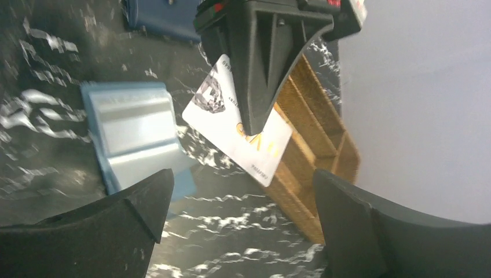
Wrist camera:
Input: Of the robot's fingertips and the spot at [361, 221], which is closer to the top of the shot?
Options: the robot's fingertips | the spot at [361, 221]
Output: the robot's fingertips
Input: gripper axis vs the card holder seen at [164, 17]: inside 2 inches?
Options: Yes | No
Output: No
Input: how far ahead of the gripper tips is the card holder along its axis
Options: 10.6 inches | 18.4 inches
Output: 10.6 inches
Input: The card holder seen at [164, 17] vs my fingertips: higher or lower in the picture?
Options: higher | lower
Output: higher
